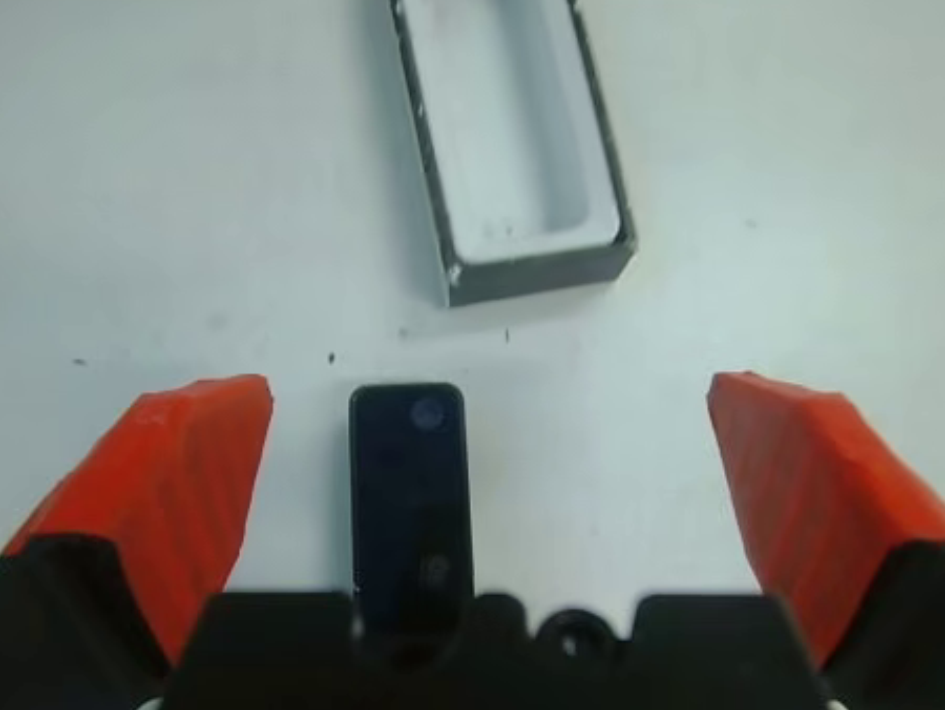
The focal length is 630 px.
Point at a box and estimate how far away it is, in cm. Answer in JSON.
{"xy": [505, 103], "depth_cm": 17.3}
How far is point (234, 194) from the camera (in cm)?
16.7
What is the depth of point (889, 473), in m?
0.081
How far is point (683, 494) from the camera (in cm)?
16.3
